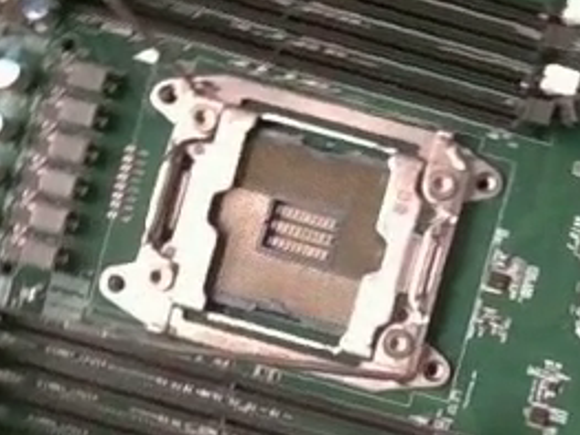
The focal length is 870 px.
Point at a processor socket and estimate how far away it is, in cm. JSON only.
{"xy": [305, 213], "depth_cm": 24.7}
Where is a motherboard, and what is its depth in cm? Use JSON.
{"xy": [181, 283], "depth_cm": 24.3}
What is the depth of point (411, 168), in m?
0.24
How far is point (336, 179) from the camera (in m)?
0.25
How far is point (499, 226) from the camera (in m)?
0.25
